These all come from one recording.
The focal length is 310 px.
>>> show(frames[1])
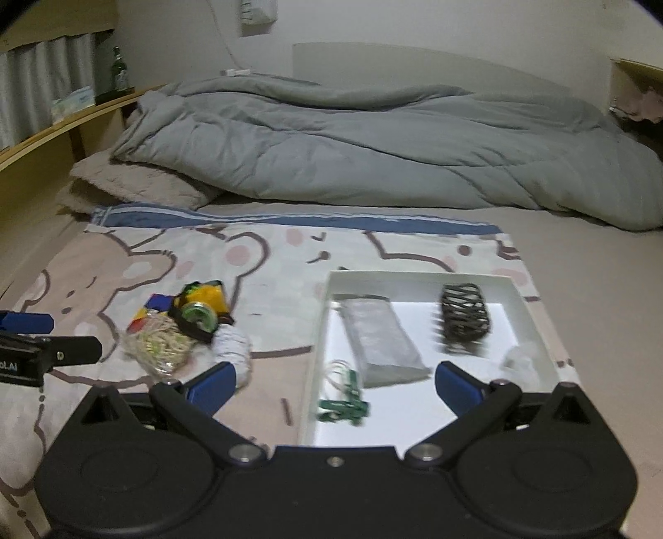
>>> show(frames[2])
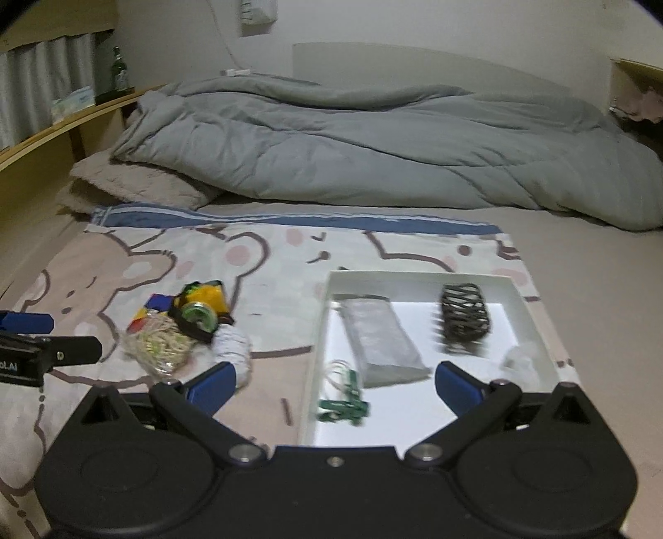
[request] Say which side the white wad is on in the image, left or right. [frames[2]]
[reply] right
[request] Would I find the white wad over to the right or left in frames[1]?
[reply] right
